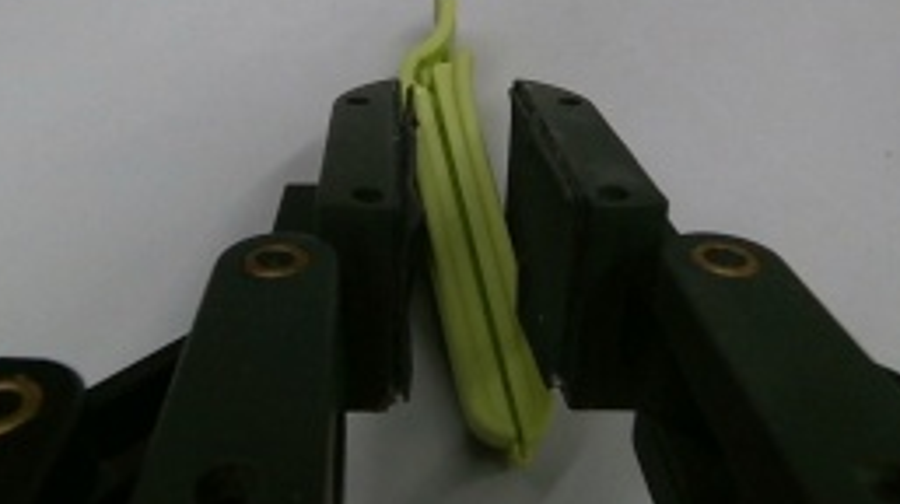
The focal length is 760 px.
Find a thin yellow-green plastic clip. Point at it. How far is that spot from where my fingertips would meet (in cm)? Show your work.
Where the fingertips would meet: at (471, 197), depth ~ 11.4 cm
Thin yellow-green plastic clip: at (502, 386), depth ~ 9.3 cm
Ahead = object depth - fingertip depth = 9.3 - 11.4 = -2.1 cm
Right of the fingertips ~ 0.2 cm
Down from the fingertips ~ 2.2 cm
Total distance = sqrt(ahead**2 + right**2 + down**2) = sqrt((-2.1)**2 + 0.2**2 + 2.2**2) = 3.0 cm
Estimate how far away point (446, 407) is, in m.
0.10
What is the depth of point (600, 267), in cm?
7.3
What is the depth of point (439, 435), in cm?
9.7
